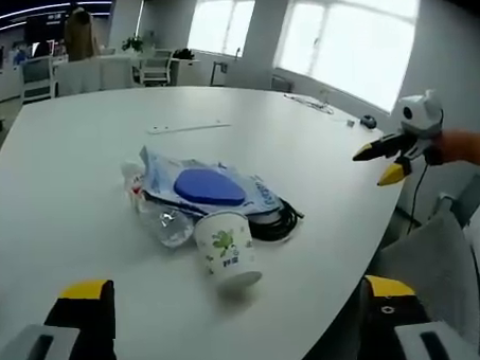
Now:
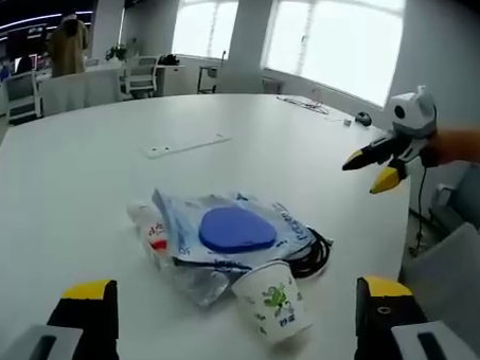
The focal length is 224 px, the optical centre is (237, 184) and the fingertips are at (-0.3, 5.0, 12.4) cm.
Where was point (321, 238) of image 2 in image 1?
[292, 209]
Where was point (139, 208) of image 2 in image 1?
[130, 166]
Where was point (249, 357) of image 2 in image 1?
[202, 302]
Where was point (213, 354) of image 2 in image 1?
[168, 290]
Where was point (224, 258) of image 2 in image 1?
[189, 203]
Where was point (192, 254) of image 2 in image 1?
[161, 194]
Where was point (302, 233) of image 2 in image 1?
[270, 199]
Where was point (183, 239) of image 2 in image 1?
[157, 183]
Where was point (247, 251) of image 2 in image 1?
[214, 204]
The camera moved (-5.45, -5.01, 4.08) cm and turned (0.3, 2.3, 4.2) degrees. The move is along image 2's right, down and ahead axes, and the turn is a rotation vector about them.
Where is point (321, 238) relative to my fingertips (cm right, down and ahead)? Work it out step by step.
Same point in image 1: (292, 209)
Lens distortion: too large to triangulate
Depth ≈ 34.0 cm
Right of the camera ≈ 13.7 cm
Down from the camera ≈ 8.9 cm
From the fingertips = (right, down, depth) - fingertips = (13.7, 8.9, 34.0) - (-0.3, 5.0, 12.4) = (14.0, 3.9, 21.6) cm
Would the fingertips close on that exact spot? no
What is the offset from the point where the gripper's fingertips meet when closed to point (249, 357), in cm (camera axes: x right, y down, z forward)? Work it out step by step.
Same point in image 1: (202, 302)
Lens distortion: too large to triangulate
Depth ≈ 18.8 cm
Right of the camera ≈ 1.3 cm
Down from the camera ≈ 18.6 cm
From the fingertips = (right, down, depth) - fingertips = (1.3, 18.6, 18.8) - (-0.3, 5.0, 12.4) = (1.6, 13.6, 6.4) cm
Would the fingertips close on that exact spot? no
